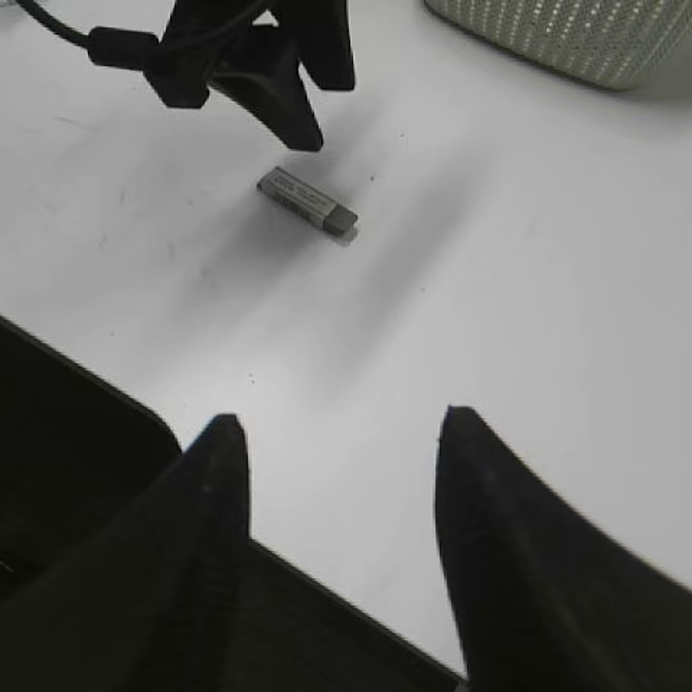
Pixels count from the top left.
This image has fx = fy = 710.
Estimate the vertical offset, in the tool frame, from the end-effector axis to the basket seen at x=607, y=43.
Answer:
up by 0.046 m
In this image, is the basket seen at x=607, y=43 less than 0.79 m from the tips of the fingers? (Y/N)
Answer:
Y
